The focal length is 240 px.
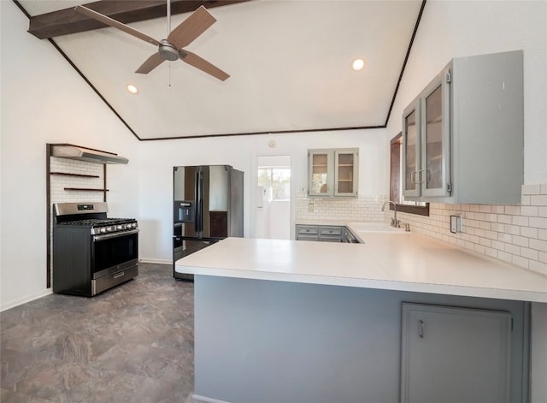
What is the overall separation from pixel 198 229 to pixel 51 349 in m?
1.98

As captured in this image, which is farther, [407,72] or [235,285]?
[407,72]

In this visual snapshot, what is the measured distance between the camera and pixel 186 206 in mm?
3686

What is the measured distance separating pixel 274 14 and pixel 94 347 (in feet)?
12.1

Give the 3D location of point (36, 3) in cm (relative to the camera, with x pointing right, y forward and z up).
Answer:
(-278, 275, 231)

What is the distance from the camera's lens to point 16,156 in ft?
9.11

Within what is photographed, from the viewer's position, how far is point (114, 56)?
3225 mm

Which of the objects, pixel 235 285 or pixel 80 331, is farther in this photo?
pixel 80 331

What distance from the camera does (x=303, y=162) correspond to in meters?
4.12

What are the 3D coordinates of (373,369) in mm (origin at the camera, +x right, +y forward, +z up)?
(533, 1260, -897)

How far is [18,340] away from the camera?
2.12 metres

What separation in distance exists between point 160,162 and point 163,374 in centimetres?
388

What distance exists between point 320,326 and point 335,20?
2924 mm

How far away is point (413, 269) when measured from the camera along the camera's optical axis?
45.3 inches

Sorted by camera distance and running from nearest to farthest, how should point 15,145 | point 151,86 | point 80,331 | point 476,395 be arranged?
point 476,395 → point 80,331 → point 15,145 → point 151,86

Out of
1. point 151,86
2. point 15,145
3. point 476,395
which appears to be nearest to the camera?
point 476,395

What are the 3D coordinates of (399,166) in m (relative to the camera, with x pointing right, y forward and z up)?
(1.84, 3.43, 0.51)

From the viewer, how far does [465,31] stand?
1.60 m

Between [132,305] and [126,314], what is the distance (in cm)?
23

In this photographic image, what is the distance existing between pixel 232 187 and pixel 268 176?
292cm

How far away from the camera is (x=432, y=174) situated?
4.67 ft

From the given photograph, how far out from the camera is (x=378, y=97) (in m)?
3.34

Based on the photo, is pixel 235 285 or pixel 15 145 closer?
pixel 235 285
